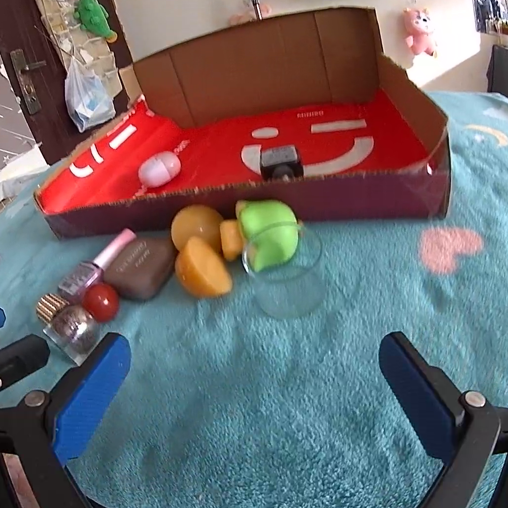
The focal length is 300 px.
I want to know how far the compact at (139, 269) is from the camera. Report lengths in inches. A rough figure will do.
7
How broad is the oval case at (159, 169), in inches? A rough figure will do.
2
Give the depth of the oval case at (159, 169) relative to the camera. Report lengths in inches. A rough figure will do.
11
What distance separates the box at (261, 193) from the camera, in inches? A rough figure will do.
7
